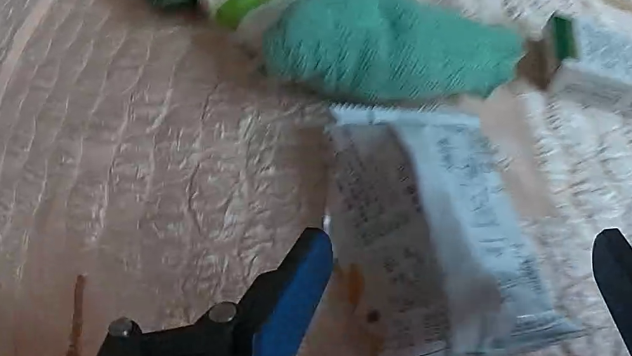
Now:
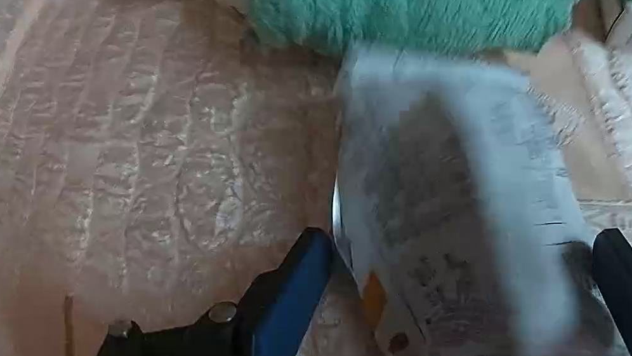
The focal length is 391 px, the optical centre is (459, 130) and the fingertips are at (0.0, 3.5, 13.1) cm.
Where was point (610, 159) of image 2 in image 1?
[541, 184]
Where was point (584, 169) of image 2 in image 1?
[519, 191]
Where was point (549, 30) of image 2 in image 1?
[495, 82]
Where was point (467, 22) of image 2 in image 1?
[431, 74]
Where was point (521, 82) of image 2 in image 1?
[471, 122]
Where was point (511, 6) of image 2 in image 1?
[467, 62]
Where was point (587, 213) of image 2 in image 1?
[520, 224]
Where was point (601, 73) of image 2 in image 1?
[538, 116]
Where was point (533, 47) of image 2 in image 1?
[482, 94]
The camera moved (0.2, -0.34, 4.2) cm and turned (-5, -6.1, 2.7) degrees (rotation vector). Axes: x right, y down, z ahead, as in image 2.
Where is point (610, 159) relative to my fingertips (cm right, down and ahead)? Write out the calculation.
Match in image 1: (541, 184)
Lens distortion: too large to triangulate
Depth by eye ≈ 15.0 cm
Right of the camera ≈ 6.2 cm
Down from the camera ≈ 1.2 cm
Offset = (right, down, depth) - fingertips = (6.2, 1.2, 15.0) - (0.0, 3.5, 13.1) = (6.2, -2.3, 1.9) cm
If I closed now, would that point be between the fingertips? no
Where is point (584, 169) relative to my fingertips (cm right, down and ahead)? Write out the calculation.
Match in image 1: (519, 191)
Lens distortion: too large to triangulate
Depth by eye ≈ 14.6 cm
Right of the camera ≈ 4.9 cm
Down from the camera ≈ 1.5 cm
Offset = (right, down, depth) - fingertips = (4.9, 1.5, 14.6) - (0.0, 3.5, 13.1) = (4.9, -2.0, 1.5) cm
If I closed now, would that point be between the fingertips? no
